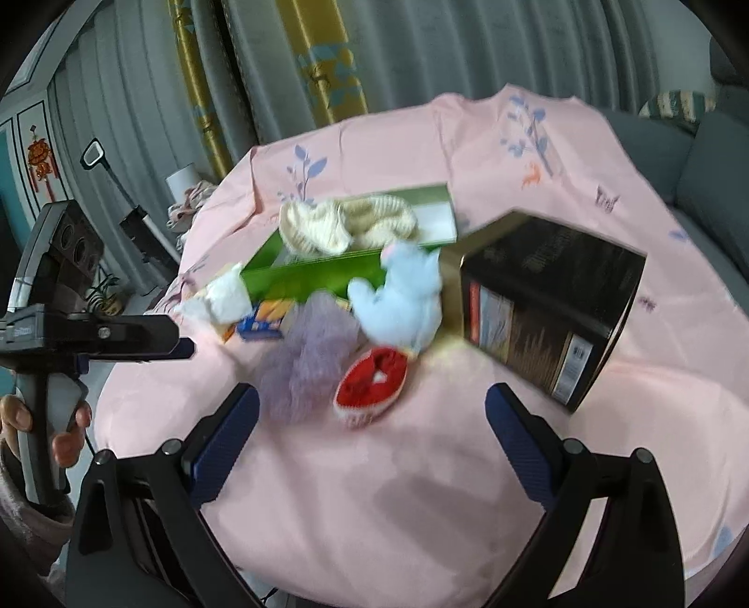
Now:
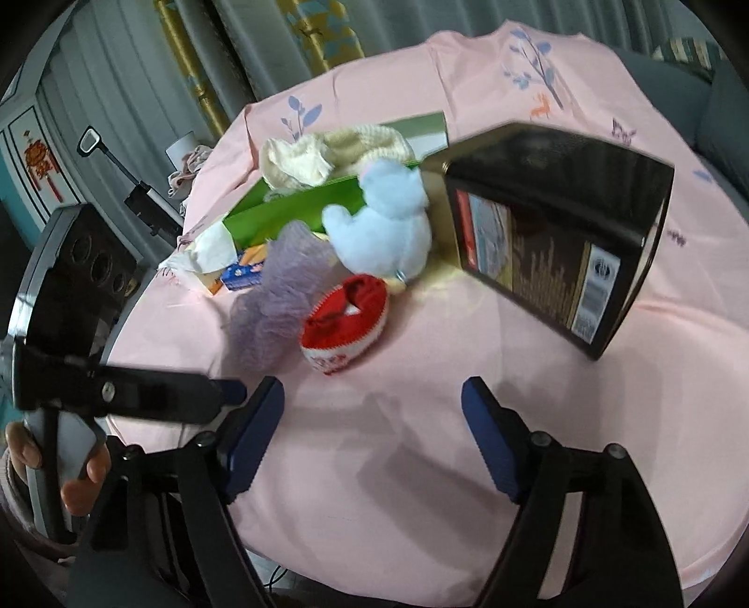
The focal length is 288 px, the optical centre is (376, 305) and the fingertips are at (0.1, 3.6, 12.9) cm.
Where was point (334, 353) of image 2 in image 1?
[364, 411]
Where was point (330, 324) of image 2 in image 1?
[362, 389]
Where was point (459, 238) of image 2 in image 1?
[466, 318]
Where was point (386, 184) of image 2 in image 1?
[408, 268]
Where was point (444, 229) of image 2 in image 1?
[452, 308]
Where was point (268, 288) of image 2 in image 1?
[299, 352]
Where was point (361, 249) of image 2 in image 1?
[385, 325]
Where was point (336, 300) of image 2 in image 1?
[366, 369]
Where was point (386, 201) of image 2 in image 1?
[409, 286]
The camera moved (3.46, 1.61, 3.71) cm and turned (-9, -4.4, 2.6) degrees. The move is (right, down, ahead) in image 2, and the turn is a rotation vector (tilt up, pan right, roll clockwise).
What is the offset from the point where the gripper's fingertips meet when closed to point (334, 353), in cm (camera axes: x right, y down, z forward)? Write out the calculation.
Match in image 1: (364, 411)
Lens distortion: small
Corrected for the turn = (364, 411) rotated by (9, 4.4, -2.6) degrees = (390, 362)
Parallax in x = 390 − 334 = 56 px
Pixels from centre = 390 − 376 = 14 px
Depth = (focal length × move right − pixels from centre × move ahead) ÷ parallax = (288 × 3.46 − 14 × 3.71) ÷ 56 = (996.48 − 51.94) ÷ 56 = 944.54 ÷ 56 = 16.9 cm
Right of the camera = (x − centre x) × depth ÷ focal length = (334 − 376) × 16.9 ÷ 288 = -2.5 cm
Down from the camera = (y − centre y) × depth ÷ focal length = (353 − 305) × 16.9 ÷ 288 = 2.8 cm
From the fingertips = (right, down, depth) − fingertips = (-2.5, 2.8, 16.9) − (0.1, 3.6, 12.9) = (-2.6, -0.8, 4.0) cm
Between the fingers? no
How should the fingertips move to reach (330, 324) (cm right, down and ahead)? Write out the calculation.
Match in image 1: (362, 389)
Lens distortion: small
Corrected for the turn = (362, 389) rotated by (9, 4.4, -2.6) degrees = (387, 342)
Parallax in x = 387 − 330 = 57 px
Pixels from centre = 387 − 376 = 11 px
Depth = (focal length × move right − pixels from centre × move ahead) ÷ parallax = (288 × 3.46 − 11 × 3.71) ÷ 57 = (996.48 − 40.81) ÷ 57 = 955.67 ÷ 57 = 16.8 cm
Right of the camera = (x − centre x) × depth ÷ focal length = (330 − 376) × 16.8 ÷ 288 = -2.7 cm
Down from the camera = (y − centre y) × depth ÷ focal length = (324 − 305) × 16.8 ÷ 288 = 1.1 cm
From the fingertips = (right, down, depth) − fingertips = (-2.7, 1.1, 16.8) − (0.1, 3.6, 12.9) = (-2.8, -2.5, 3.9) cm
Between the fingers? no
